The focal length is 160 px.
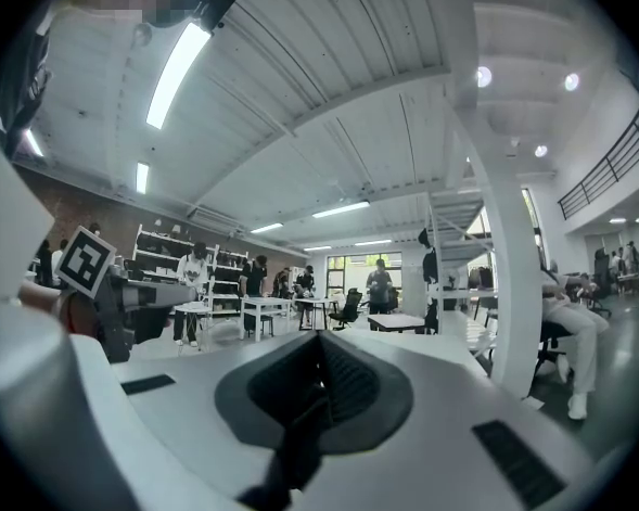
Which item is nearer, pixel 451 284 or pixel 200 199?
pixel 200 199

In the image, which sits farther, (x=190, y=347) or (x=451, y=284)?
(x=451, y=284)

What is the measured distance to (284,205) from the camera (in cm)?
369.4

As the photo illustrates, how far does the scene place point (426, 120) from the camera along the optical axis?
4.358 feet

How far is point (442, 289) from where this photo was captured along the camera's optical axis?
1056 mm

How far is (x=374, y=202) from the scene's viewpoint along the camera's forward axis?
2.973m

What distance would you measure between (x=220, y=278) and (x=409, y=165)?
16.818 ft

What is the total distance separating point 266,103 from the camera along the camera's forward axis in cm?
131.8

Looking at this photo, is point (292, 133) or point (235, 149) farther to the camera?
point (235, 149)

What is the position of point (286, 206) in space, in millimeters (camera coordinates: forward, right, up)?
(3752, -779, 1162)

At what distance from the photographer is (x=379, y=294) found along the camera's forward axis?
310.4 cm

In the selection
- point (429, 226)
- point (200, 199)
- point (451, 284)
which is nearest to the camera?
point (429, 226)

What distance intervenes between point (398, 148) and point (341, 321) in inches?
137.02

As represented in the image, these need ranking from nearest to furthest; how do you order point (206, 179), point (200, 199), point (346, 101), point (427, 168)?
point (346, 101), point (427, 168), point (206, 179), point (200, 199)

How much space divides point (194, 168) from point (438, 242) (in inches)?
144.46

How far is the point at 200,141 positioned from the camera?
5.668 ft

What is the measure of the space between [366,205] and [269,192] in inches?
76.47

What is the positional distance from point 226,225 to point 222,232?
11.83 inches

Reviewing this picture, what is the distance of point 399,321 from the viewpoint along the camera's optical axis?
186.6 cm

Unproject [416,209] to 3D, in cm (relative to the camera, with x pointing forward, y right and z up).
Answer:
(347.2, 231.1, 108.4)

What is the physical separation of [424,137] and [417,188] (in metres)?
1.083

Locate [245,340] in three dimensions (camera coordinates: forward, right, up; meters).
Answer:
(2.805, -1.417, -1.629)

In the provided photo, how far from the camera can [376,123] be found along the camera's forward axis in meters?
1.509
